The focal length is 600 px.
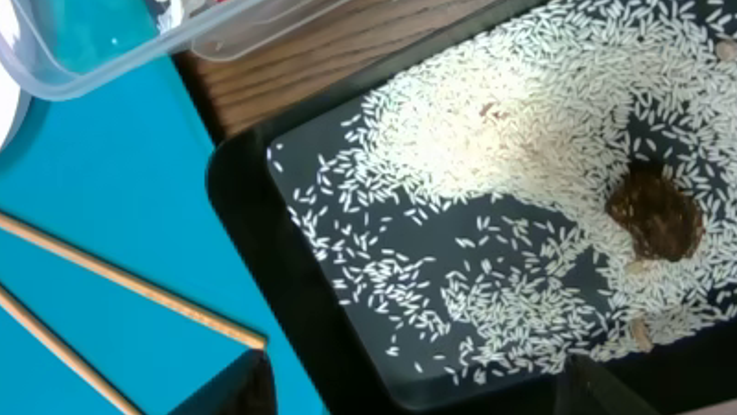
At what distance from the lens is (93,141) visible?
33.2cm

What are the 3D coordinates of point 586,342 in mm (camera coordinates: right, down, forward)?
(108, 66, 291)

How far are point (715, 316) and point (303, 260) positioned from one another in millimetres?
201

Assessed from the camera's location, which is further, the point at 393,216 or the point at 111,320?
the point at 111,320

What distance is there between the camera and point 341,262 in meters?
0.31

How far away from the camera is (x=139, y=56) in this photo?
19.2 centimetres

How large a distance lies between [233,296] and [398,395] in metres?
0.11

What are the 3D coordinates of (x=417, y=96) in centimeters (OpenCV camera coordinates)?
(2.3, -5.1, 27.2)

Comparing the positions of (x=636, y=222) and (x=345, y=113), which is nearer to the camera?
(x=636, y=222)

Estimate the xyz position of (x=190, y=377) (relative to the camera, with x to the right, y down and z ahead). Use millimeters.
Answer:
(-103, 99, 367)

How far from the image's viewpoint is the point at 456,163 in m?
0.28

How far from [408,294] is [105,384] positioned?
20.4 cm

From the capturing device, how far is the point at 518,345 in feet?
0.99

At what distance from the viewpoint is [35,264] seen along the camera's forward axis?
1.216ft

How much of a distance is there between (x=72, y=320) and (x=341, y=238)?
0.18m

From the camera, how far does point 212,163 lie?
0.879 feet

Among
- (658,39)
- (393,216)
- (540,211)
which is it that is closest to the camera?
(658,39)

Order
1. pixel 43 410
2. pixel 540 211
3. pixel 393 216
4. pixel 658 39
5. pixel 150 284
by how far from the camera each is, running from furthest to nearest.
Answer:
pixel 43 410, pixel 150 284, pixel 393 216, pixel 540 211, pixel 658 39

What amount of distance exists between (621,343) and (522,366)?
5.0cm

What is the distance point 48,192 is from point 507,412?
0.914ft

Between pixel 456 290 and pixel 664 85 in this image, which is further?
pixel 456 290

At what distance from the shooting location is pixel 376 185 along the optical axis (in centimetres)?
29.3

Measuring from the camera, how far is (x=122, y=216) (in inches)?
13.48
